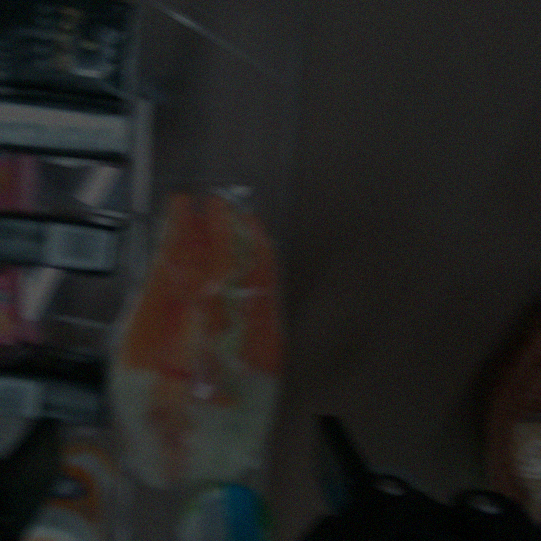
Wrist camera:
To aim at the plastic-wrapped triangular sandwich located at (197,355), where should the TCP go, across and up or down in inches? right by 0.1; up by 1.3
